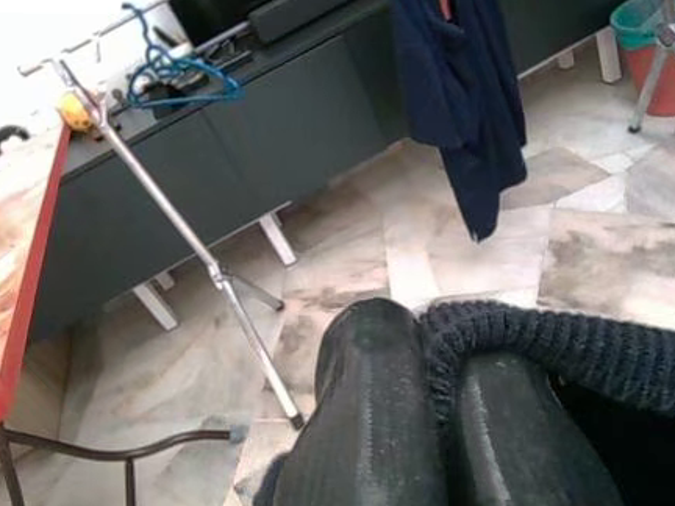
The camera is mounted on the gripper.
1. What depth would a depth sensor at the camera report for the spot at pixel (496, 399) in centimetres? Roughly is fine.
7 cm
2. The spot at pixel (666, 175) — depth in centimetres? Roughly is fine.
136 cm
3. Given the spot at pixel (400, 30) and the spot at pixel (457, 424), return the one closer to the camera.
the spot at pixel (457, 424)
